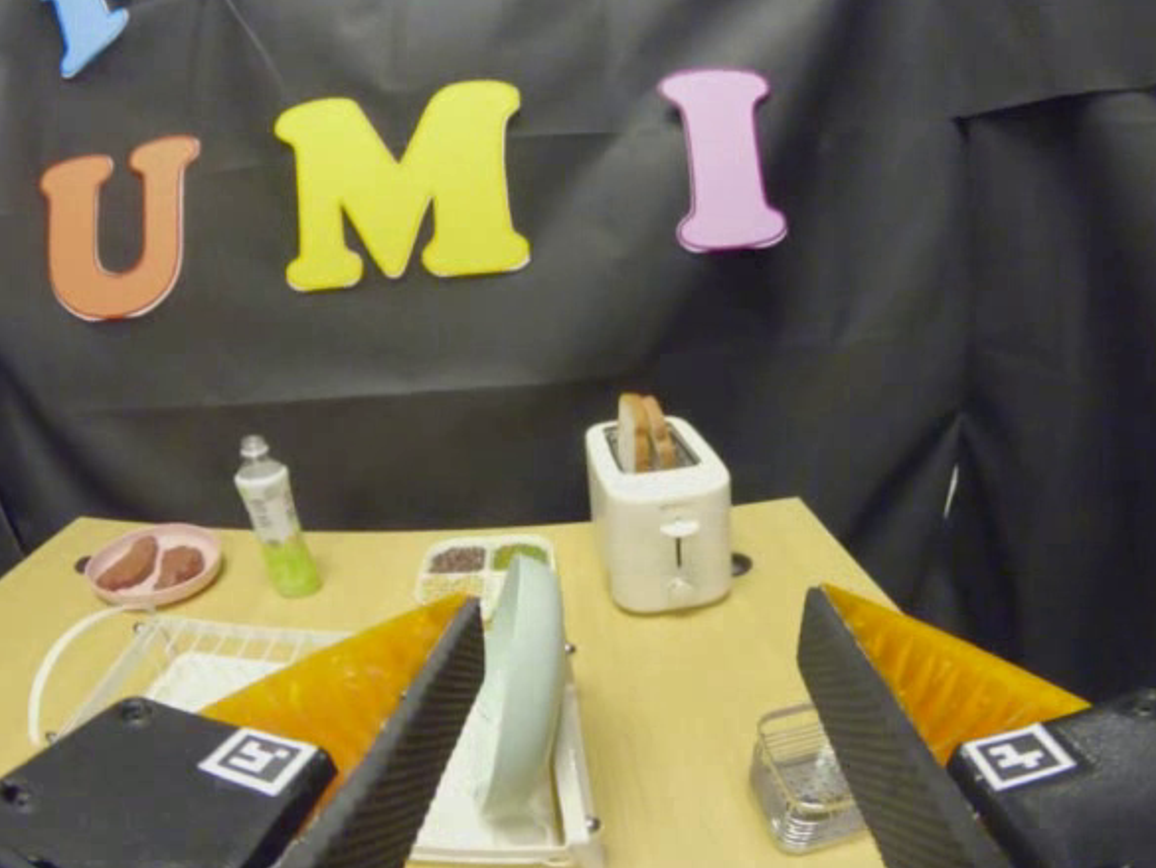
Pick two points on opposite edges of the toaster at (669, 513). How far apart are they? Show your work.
True size ≈ 13.0 cm
Endpoints: (594, 521), (729, 507)
Size in pixels = √((729 − 594)² + (521 − 507)²) = 136 px
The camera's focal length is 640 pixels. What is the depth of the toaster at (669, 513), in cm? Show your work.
Depth = focal length × true size ÷ size in pixels = 640 × 13.0 ÷ 136 = 61.2 cm
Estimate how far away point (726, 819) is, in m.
0.310
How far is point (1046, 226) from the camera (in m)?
0.731
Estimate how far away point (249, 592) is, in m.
0.592
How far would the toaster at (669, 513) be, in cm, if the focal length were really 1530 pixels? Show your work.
Depth = focal length × true size ÷ size in pixels = 1530 × 13.0 ÷ 136 = 146.2 cm
